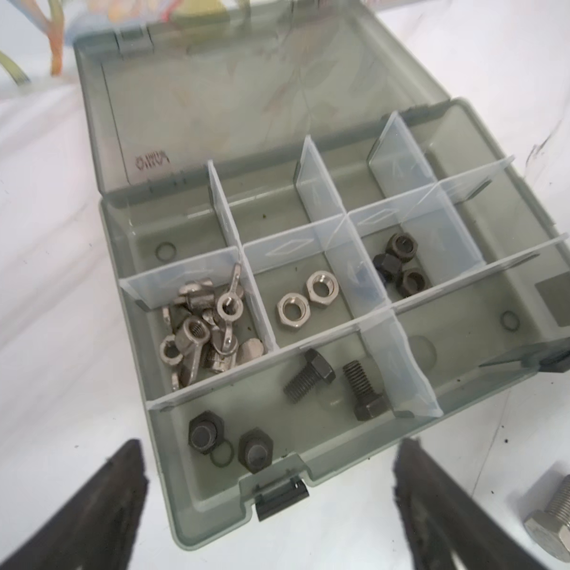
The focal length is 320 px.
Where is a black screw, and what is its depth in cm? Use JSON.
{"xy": [318, 371], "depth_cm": 20.8}
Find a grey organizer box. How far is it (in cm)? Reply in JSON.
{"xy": [292, 173], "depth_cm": 26.5}
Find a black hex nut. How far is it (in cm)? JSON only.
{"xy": [207, 426], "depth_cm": 19.7}
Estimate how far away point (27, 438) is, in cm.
20.3
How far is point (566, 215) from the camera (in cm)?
29.7
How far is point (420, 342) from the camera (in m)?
0.243
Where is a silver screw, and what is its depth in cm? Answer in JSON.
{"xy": [552, 525], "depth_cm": 19.5}
